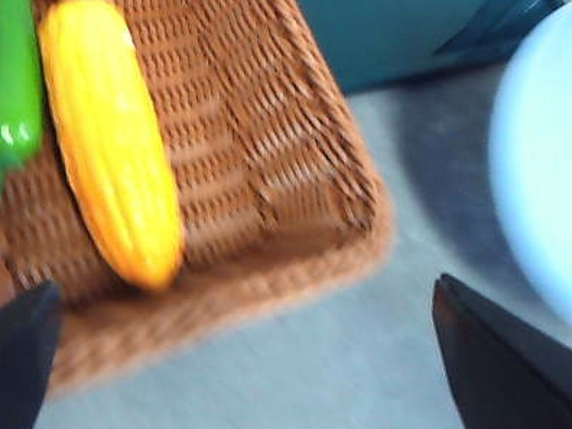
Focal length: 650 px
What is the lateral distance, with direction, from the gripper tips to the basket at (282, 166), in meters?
0.016 m right.
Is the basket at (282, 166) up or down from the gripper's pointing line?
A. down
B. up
A
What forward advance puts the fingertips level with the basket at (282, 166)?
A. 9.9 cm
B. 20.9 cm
B
